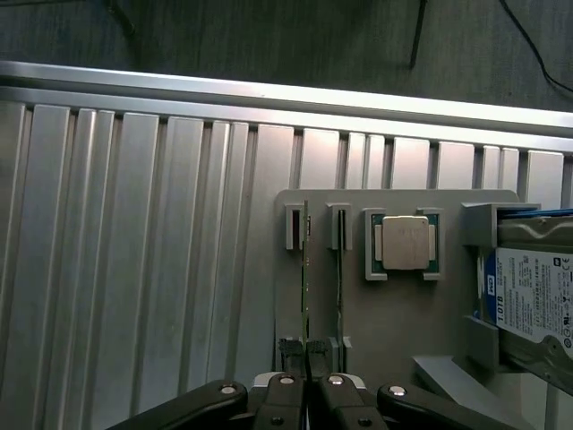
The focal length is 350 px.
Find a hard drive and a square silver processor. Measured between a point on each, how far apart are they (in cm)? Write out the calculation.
Hard drive: at (528, 300), depth ≈ 23.3 cm
Square silver processor: at (405, 245), depth ≈ 28.6 cm
Difference in the image plane ≈ 7.3 cm
Depth difference = 28.6 − 23.3 = 5.3 cm
Distance = √(difference in the image plane² + depth difference²) = √(7.3² + 5.3²) = 9.0 cm
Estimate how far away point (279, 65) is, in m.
1.18
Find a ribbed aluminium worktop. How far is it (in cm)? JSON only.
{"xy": [134, 269], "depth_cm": 30.2}
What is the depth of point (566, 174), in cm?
31.2
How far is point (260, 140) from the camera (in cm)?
30.9
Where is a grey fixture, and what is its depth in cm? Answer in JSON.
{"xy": [395, 313], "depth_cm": 29.8}
